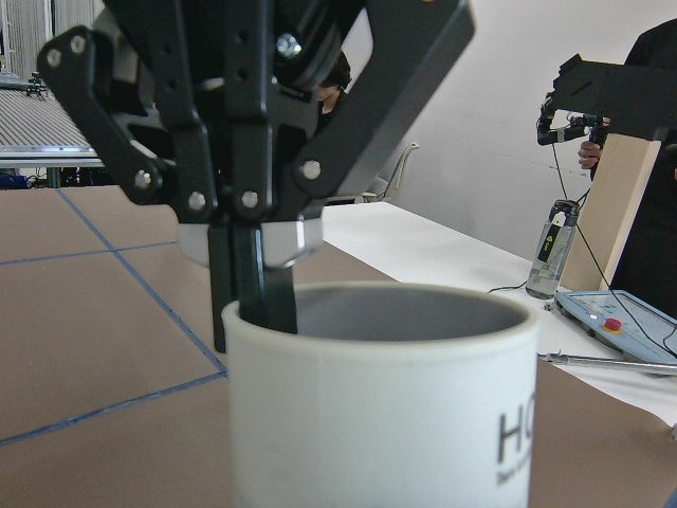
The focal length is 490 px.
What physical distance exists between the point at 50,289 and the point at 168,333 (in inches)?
8.19

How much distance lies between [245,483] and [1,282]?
713 millimetres

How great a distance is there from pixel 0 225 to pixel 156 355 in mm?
512

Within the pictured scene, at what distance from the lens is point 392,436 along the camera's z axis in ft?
0.40

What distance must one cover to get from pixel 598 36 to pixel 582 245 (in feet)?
5.13

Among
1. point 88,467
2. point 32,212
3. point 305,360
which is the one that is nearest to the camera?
point 305,360

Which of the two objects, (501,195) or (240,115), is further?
(501,195)

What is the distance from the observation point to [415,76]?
0.14 metres

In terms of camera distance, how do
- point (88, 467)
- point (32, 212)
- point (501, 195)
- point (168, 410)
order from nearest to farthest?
1. point (88, 467)
2. point (168, 410)
3. point (32, 212)
4. point (501, 195)

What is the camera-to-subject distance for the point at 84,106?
169 millimetres

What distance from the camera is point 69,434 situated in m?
0.45

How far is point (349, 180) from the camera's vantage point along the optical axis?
0.15 m

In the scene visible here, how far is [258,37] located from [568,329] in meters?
1.06

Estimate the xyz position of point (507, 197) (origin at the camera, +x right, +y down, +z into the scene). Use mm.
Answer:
(939, -308, 2743)

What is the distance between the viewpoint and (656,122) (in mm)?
1076

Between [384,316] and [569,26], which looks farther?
[569,26]

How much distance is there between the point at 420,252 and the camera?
53.90 inches

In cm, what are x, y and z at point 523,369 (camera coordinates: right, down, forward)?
(4.9, 3.1, 13.1)

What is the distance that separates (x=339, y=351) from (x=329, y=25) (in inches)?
3.82

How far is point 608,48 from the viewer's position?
2.26 metres

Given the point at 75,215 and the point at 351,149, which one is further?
the point at 75,215

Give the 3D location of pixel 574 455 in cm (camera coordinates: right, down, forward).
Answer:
(25.2, 21.8, 52.3)

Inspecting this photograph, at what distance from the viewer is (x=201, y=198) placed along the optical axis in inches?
6.41
